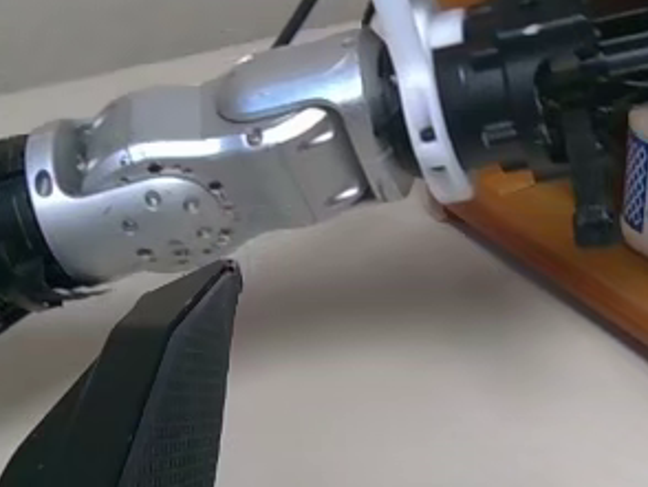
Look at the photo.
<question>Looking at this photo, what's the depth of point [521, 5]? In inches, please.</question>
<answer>10.0 inches.</answer>
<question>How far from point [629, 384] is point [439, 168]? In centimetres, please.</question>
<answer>16.7 centimetres.</answer>
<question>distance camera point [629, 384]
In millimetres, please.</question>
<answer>369 millimetres.</answer>
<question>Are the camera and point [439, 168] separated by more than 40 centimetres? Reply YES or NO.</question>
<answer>NO.</answer>
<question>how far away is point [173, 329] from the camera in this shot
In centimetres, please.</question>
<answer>9.1 centimetres.</answer>
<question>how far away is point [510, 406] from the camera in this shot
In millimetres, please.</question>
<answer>369 millimetres.</answer>
